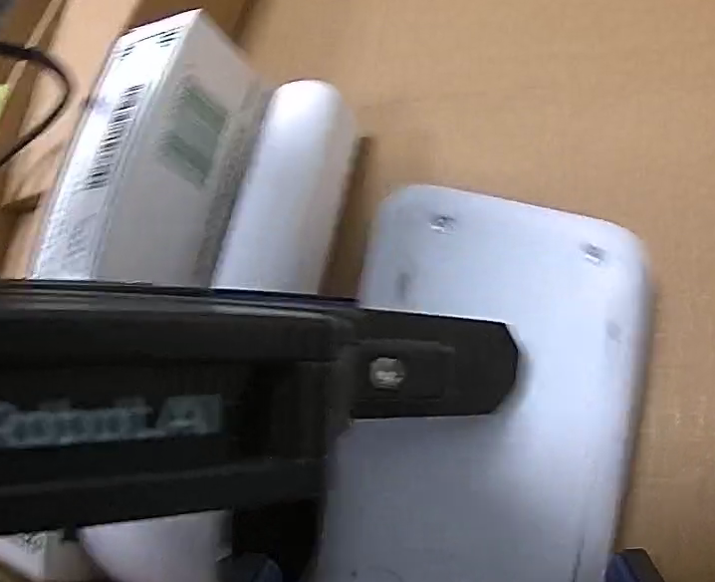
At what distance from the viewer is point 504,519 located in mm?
122

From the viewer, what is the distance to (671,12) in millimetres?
163

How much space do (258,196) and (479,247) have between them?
0.071 m

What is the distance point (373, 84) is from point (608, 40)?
81 mm

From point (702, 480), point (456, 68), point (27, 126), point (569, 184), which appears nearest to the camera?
point (702, 480)

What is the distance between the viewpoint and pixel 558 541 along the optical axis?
4.72 inches

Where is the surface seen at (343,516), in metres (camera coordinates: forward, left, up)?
(0.131, 0.004, -0.050)

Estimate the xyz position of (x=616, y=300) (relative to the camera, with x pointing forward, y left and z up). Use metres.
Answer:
(0.131, -0.059, -0.001)

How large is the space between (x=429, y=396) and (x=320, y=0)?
0.643 feet

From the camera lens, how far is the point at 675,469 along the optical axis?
4.78 inches

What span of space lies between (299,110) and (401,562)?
13.6 cm

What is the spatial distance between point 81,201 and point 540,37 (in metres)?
0.150

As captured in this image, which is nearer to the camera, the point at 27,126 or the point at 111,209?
the point at 111,209

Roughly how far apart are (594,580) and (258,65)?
22.4 cm

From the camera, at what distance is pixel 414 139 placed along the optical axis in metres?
0.190

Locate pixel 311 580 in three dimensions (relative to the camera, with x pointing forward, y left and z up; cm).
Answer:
(12.9, 1.2, -6.6)

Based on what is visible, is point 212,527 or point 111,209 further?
point 111,209

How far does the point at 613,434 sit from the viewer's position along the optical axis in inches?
4.89

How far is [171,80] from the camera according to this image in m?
0.186

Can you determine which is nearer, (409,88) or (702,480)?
(702,480)

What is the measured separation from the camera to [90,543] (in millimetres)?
143

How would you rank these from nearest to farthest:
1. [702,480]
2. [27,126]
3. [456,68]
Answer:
[702,480]
[456,68]
[27,126]

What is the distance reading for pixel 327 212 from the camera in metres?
0.185
